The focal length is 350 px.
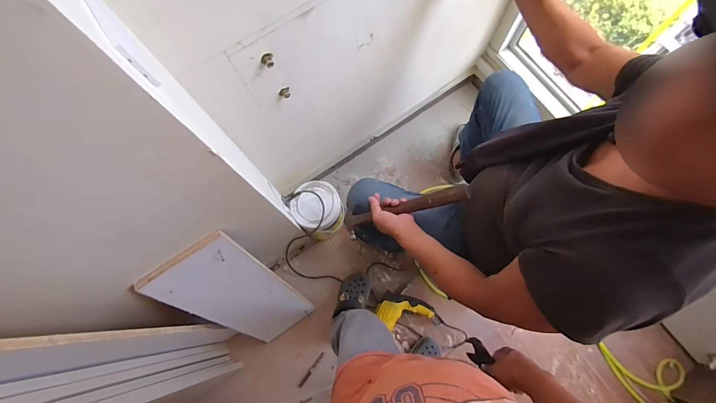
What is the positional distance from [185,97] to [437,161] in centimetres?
105.0

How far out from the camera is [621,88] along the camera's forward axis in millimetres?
648

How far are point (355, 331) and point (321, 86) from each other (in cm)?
61.1

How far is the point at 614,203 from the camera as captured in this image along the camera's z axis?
46.0cm

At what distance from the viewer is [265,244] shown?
1.391 metres

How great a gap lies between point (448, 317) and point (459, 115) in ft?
2.677

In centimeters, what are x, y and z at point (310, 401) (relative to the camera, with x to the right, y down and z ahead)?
(-17.1, 71.7, 125.7)

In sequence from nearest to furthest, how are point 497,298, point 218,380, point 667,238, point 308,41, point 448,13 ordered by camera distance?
point 667,238
point 497,298
point 308,41
point 448,13
point 218,380

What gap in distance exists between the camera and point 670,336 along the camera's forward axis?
127.6 cm

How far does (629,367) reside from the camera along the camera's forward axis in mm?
1257

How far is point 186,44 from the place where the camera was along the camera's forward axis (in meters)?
0.584

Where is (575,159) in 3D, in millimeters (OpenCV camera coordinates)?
(355, -68, 571)

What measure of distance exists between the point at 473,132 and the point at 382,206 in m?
0.477

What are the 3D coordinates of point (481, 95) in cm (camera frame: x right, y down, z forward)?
(36.9, -31.6, 104.7)

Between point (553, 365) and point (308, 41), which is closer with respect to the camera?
point (308, 41)

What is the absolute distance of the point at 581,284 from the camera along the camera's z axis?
479 millimetres

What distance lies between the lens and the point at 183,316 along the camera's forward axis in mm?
913

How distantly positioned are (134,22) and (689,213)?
0.756 meters

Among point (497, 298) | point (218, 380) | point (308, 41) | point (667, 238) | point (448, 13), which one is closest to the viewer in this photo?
point (667, 238)

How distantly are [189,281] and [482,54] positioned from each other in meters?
1.327

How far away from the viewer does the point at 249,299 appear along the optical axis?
1029 mm

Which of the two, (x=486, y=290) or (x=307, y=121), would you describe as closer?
(x=486, y=290)
